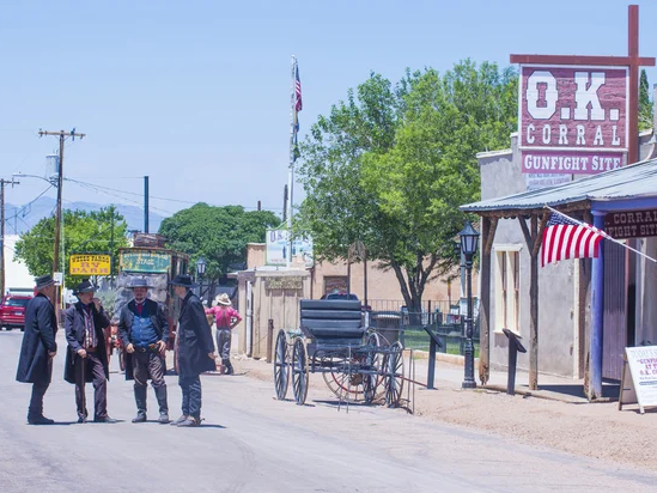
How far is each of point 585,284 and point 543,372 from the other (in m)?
6.45

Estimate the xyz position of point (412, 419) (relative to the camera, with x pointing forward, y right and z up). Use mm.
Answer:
(16771, 1204, -2485)

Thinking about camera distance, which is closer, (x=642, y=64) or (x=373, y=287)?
(x=642, y=64)

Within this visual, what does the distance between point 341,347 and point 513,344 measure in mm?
2911

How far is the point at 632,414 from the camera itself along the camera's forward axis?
15589 mm

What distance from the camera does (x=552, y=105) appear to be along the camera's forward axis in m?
19.8

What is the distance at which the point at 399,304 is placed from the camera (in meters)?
67.8

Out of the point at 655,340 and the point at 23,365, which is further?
the point at 655,340

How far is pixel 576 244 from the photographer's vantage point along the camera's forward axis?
1650cm

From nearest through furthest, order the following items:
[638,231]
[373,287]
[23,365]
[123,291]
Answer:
[23,365] → [638,231] → [123,291] → [373,287]

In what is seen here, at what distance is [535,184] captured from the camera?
21236 millimetres

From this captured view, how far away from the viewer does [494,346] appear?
26.5 meters

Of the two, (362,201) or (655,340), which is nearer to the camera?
(655,340)

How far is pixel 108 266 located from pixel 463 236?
56928 mm

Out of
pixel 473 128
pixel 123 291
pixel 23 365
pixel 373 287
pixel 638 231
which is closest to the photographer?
pixel 23 365

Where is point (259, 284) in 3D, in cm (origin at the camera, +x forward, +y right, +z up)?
(3202, -191, -103)

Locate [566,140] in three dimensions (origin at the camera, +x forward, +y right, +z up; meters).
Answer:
(19.85, 4.05, 1.80)

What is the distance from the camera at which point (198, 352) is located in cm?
1441

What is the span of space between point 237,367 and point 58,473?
17956mm

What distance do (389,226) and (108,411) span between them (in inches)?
1515

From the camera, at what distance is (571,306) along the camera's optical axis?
22850 mm

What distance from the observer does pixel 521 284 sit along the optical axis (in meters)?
24.4

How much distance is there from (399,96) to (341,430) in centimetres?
4283
